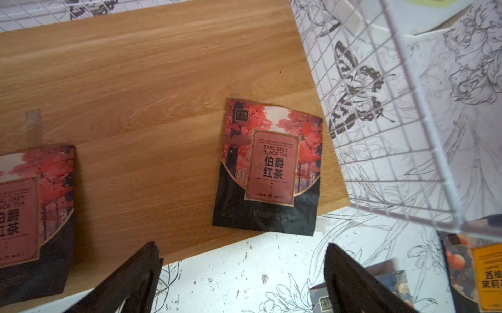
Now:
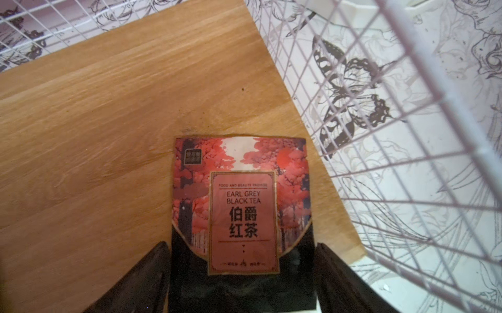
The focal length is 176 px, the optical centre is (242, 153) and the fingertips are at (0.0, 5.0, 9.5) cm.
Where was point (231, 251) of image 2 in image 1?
[263, 186]
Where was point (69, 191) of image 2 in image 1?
[139, 124]
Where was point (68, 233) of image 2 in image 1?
[138, 154]
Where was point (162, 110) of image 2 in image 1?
[216, 75]
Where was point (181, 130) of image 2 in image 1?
[229, 93]
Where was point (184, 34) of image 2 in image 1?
[239, 18]
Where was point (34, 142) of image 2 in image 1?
[112, 80]
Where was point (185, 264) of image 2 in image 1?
[228, 189]
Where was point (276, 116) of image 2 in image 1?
[302, 97]
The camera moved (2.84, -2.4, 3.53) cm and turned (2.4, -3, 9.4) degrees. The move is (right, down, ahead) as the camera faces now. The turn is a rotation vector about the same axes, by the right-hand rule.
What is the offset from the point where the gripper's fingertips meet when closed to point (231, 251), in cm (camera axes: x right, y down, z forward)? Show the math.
Same point in image 1: (263, 186)
Lens distortion: small
Without the rotation = (263, 186) rotated by (-2.4, 3, -9.4) degrees = (278, 189)
Shift in y = 189 - 251 = -62 px
Pixels from centre = 189 - 153 = 36 px
Depth = (focal length * move down - pixels from centre * move ahead) / shift = (176 * (-2.4) - 36 * 3.53) / (-62) = (-422.4 - 127.08) / (-62) = -549.48 / (-62) = 8.9 cm
Right of the camera ≈ -0.5 cm
Down from the camera ≈ 4.6 cm
Offset = (right, down, depth) - fingertips = (-0.5, 4.6, 8.9) - (0.0, 5.0, 9.5) = (-0.5, -0.4, -0.6) cm
Between the fingers? yes
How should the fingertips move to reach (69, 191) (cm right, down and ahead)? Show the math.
Same point in image 1: (139, 124)
Lens distortion: small
Without the rotation = (139, 124) rotated by (-2.4, 3, -9.4) degrees = (149, 148)
Shift in x = 149 - 69 = 80 px
Pixels from centre = 149 - 242 = -93 px
Depth = (focal length * move right - pixels from centre * move ahead) / shift = (176 * 2.84 - (-93) * 3.53) / 80 = (499.84 - (-328.29)) / 80 = 828.13 / 80 = 10.4 cm
Right of the camera = (x - centre x) * depth / focal length = (69 - 242) * 10.4 / 176 = -10.2 cm
Down from the camera = (y - centre y) * depth / focal length = (191 - 153) * 10.4 / 176 = 2.2 cm
Offset = (right, down, depth) - fingertips = (-10.2, 2.2, 10.4) - (0.0, 5.0, 9.5) = (-10.2, -2.8, 0.9) cm
Between the fingers? no
